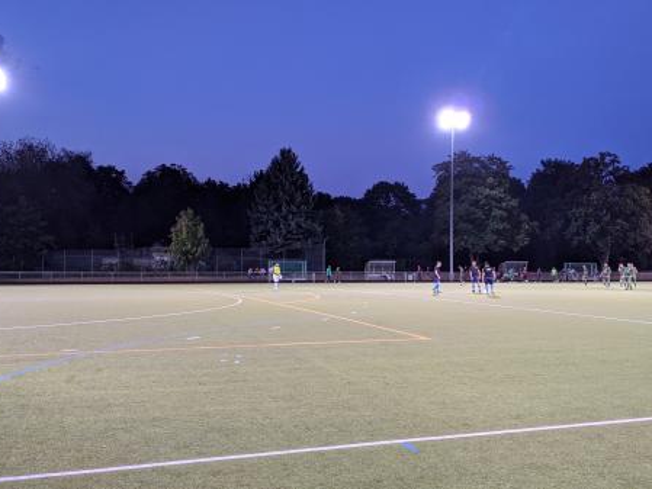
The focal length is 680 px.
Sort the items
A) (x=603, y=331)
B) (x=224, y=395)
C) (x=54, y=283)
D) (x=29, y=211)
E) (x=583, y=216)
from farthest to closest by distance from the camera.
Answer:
(x=583, y=216), (x=29, y=211), (x=54, y=283), (x=603, y=331), (x=224, y=395)

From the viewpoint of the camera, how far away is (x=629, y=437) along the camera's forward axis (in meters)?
6.21

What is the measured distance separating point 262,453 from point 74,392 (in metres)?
3.62

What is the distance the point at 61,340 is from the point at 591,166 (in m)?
74.2

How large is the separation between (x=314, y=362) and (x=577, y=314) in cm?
1329

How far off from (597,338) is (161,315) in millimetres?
12048

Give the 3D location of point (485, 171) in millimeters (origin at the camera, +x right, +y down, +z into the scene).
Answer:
(16964, -7704, 72071)

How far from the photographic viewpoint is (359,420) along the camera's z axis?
6900 millimetres

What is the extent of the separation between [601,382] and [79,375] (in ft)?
23.4

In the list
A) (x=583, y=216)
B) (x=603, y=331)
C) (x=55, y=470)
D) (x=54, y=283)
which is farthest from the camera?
(x=583, y=216)

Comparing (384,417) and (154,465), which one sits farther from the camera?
(384,417)

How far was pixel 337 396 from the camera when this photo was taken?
317 inches

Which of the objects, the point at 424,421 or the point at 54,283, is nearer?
the point at 424,421

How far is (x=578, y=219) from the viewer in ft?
249

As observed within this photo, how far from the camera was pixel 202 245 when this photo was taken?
60280mm

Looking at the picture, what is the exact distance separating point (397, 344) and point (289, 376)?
412cm

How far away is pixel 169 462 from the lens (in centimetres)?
550

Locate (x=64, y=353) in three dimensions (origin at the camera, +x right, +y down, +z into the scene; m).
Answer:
(-4.46, 1.86, 11.79)

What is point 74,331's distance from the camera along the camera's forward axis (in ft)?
50.7

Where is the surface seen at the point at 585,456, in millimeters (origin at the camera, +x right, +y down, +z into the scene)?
(2168, 1768, 5639)

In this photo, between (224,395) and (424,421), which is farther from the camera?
(224,395)

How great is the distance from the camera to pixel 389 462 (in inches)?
216

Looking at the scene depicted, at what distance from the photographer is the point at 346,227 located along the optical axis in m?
76.8
